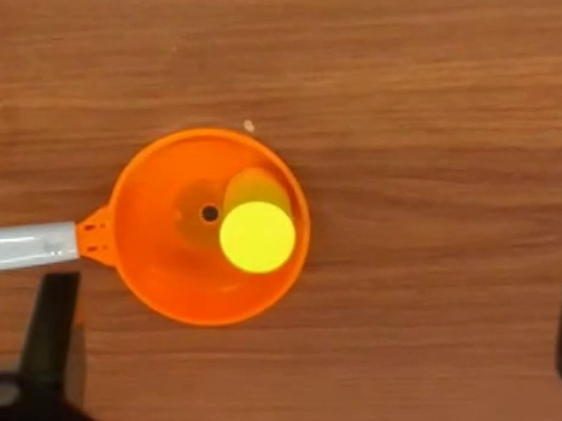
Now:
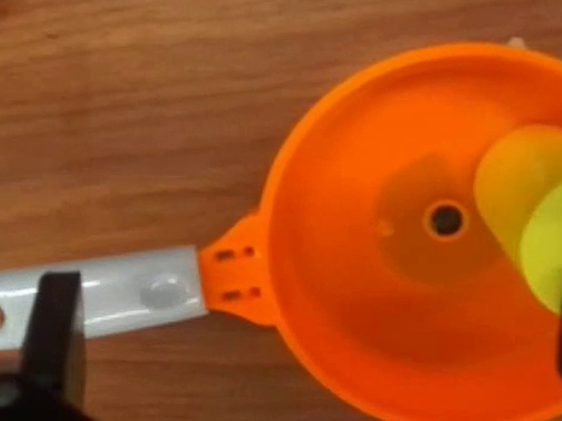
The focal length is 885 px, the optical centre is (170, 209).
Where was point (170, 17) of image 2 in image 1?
[65, 94]
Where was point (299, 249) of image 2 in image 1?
[132, 227]
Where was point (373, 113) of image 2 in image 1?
[173, 157]
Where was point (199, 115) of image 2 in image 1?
[80, 149]
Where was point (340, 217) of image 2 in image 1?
[154, 210]
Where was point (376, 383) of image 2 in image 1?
[169, 297]
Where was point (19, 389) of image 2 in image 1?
on the gripper
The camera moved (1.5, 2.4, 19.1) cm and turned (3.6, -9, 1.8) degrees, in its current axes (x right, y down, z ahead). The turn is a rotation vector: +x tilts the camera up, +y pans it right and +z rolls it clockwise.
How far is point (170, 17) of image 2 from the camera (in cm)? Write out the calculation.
In image 1: (65, 94)
Lens distortion: small
Without the rotation = (65, 94) rotated by (-3.6, 9, -1.8) degrees = (202, 152)
Disparity in y = 152 − 17 = 135 px
Pixels from centre = 152 − 209 = -57 px
Depth = (focal length × move down − pixels from centre × move ahead) / disparity = (885 × 2.4 − (-57) × 19.1) / 135 = (2124 − (-1088.7)) / 135 = 3212.7 / 135 = 23.8 cm
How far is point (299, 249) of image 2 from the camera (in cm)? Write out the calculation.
In image 1: (132, 227)
Lens distortion: small
Without the rotation = (132, 227) rotated by (-3.6, 9, -1.8) degrees = (273, 282)
Disparity in y = 282 − 249 = 33 px
Pixels from centre = 282 − 209 = 73 px
Depth = (focal length × move down − pixels from centre × move ahead) / disparity = (885 × 2.4 − 73 × 19.1) / 33 = (2124 − 1394.3) / 33 = 729.7 / 33 = 22.1 cm
